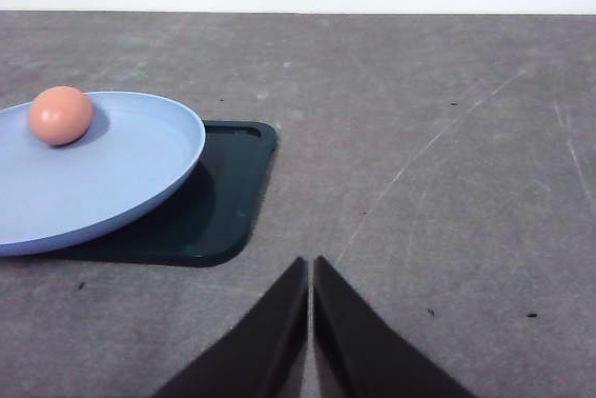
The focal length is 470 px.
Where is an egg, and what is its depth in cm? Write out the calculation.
Position in the image: (60, 113)
Edges: (60, 86), (60, 144)
Apparent size = 144 - 86 = 58 px
True size: about 4.8 cm
Distance = focal length * true size / apparent size = 470 * 4.8 / 58 = 38.9 cm
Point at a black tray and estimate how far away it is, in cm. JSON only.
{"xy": [200, 229], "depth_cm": 30.5}
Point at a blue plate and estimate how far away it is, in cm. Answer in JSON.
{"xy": [39, 197], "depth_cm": 33.0}
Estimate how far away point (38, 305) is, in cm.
26.3
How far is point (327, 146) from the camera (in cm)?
39.7
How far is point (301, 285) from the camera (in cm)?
10.5
